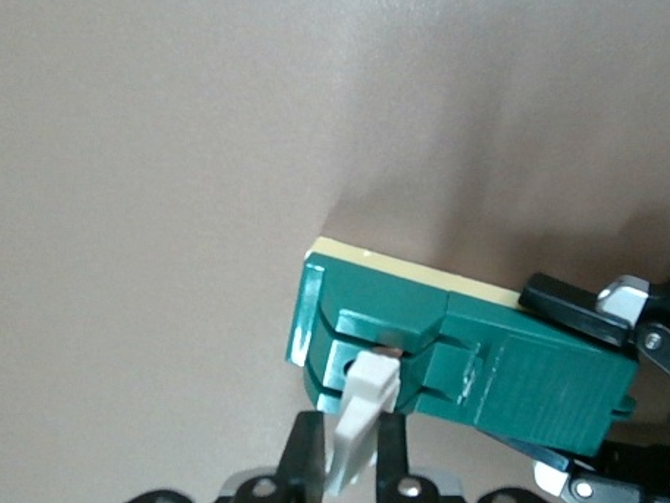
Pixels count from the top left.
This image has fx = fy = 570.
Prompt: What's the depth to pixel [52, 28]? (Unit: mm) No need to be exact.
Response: 215 mm

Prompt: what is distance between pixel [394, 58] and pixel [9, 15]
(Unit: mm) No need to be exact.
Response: 143 mm

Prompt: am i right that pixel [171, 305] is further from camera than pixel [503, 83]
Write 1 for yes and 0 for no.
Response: 1

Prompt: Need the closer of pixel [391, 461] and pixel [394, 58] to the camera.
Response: pixel [391, 461]

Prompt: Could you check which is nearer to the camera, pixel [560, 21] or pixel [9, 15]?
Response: pixel [560, 21]

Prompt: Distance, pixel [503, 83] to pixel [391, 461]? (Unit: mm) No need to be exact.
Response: 126 mm

